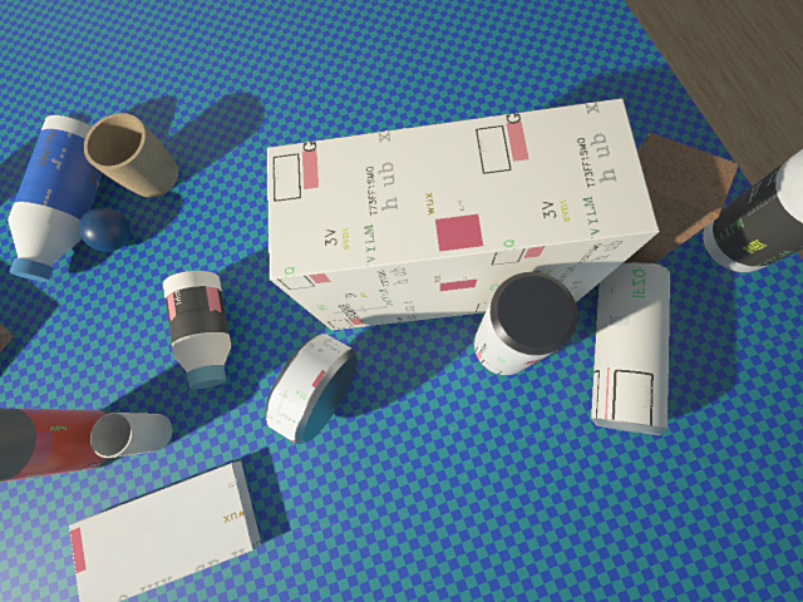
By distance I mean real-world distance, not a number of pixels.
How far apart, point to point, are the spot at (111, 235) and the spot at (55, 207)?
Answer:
6 cm
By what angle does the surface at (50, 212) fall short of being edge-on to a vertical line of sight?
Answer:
45°
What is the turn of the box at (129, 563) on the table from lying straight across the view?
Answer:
20°
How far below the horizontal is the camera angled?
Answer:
75°
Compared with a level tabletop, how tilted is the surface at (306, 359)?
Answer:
26°
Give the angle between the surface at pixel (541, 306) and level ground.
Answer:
0°
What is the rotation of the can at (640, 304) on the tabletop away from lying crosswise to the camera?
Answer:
81°
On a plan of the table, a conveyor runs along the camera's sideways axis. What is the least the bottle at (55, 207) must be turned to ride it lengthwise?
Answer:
83°
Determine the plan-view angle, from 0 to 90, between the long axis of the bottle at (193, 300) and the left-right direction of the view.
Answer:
74°
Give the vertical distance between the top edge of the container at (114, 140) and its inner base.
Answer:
6 cm
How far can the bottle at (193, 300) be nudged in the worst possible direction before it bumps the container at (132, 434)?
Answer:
4 cm
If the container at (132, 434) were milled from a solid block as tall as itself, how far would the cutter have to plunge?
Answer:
5 cm
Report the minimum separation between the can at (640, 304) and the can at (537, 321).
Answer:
4 cm
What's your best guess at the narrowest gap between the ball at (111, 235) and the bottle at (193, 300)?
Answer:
8 cm
